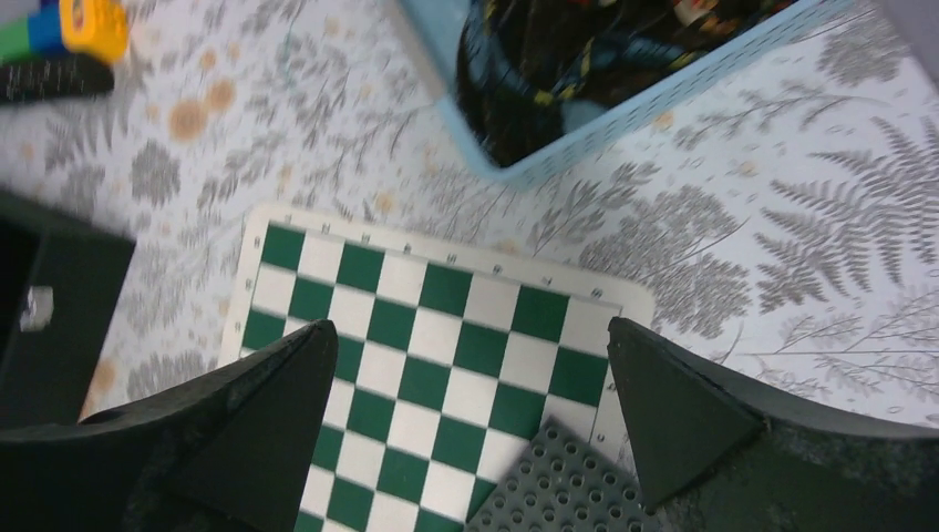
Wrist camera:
if the hand moves 10 cm straight ahead, does it still fall short of the black box located at [60, 255]
Answer in JSON. -> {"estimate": true}
right of the claw: the light blue plastic lattice basket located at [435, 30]? Answer in JSON. -> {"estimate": false}
gripper to the black box located at [60, 255]: go left or go right? Answer in JSON. -> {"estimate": "left"}
